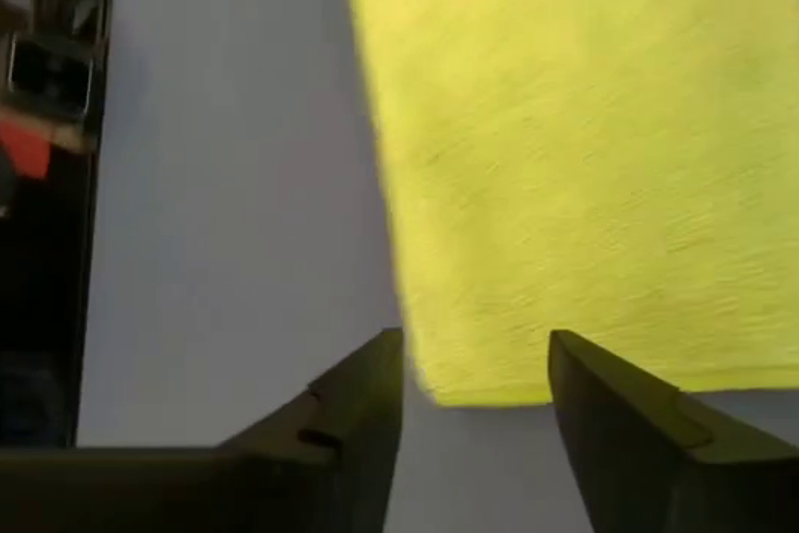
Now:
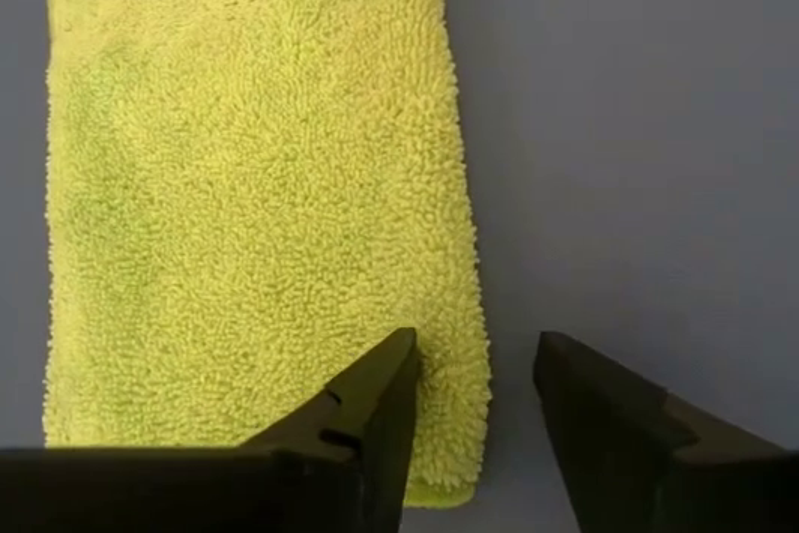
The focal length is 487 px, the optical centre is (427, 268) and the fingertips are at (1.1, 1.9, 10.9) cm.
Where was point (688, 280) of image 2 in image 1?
out of view
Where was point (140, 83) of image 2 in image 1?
[458, 39]
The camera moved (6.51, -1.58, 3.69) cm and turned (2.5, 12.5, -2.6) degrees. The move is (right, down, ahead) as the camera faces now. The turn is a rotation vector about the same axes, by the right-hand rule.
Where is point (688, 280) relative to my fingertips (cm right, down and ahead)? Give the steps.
Same point in image 1: out of view, so can't triangulate
Depth by eye: about 11.2 cm
Right of the camera = (x - centre x) * depth / focal length = (688 - 427) * 11.2 / 487 = 6.0 cm
Down from the camera = (y - centre y) * depth / focal length = (280 - 268) * 11.2 / 487 = 0.3 cm
From the fingertips = (right, down, depth) - fingertips = (6.0, 0.3, 11.2) - (1.1, 1.9, 10.9) = (4.9, -1.6, 0.3) cm
Would the fingertips close on that exact spot? maybe
